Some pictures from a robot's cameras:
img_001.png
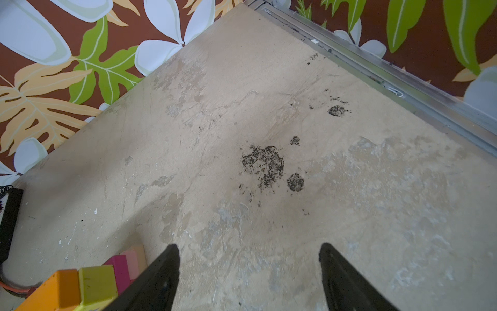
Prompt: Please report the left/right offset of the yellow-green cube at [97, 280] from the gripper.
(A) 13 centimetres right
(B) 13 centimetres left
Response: (B)

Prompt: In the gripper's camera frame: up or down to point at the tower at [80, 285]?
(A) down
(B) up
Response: (A)

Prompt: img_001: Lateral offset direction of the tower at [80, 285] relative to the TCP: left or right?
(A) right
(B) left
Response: (B)

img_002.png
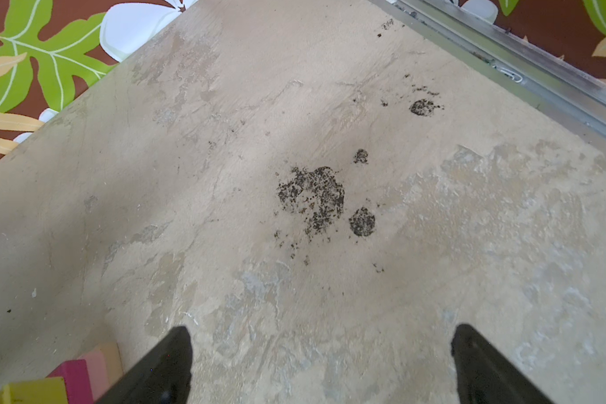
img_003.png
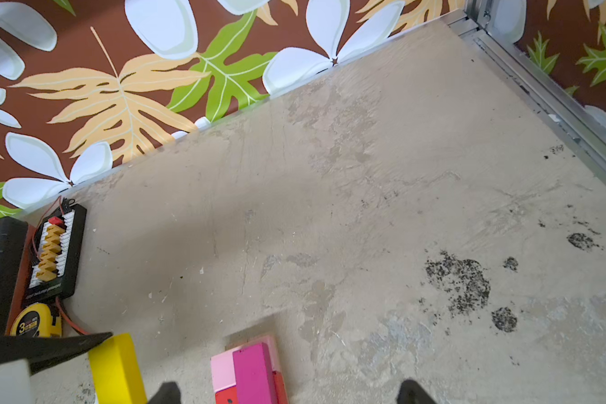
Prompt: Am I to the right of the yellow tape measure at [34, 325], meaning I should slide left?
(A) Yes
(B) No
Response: (A)

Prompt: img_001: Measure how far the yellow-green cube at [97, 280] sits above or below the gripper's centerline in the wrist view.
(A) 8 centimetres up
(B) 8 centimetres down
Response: (B)

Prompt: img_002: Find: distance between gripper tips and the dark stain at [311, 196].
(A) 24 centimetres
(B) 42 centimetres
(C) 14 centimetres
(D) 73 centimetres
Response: (C)

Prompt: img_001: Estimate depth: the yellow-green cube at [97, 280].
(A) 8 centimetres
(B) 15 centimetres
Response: (B)

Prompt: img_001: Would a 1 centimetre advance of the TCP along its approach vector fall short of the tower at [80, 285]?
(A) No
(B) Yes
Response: (B)

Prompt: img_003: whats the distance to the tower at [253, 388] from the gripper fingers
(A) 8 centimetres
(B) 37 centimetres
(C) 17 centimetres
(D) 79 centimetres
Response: (C)

